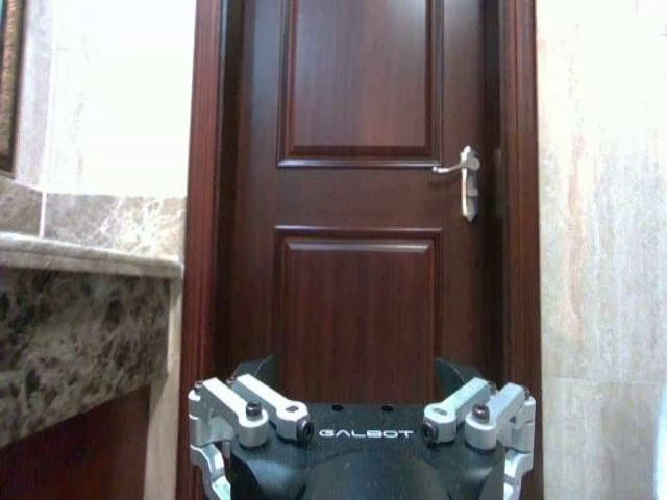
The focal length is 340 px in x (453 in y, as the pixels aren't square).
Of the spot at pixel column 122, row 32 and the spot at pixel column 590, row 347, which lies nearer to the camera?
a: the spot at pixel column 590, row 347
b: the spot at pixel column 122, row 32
a
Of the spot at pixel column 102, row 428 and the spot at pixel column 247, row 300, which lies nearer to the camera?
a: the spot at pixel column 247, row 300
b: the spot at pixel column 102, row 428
b
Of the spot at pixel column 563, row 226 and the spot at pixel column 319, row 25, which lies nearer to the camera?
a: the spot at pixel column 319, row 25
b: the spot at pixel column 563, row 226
b
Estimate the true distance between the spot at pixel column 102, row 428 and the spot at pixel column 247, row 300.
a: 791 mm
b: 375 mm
b
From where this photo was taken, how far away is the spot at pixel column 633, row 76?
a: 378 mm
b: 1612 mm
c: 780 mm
c
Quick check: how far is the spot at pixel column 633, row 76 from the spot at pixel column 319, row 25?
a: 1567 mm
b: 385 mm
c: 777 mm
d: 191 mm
c
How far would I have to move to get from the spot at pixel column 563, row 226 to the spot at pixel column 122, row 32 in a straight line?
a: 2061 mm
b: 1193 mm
b
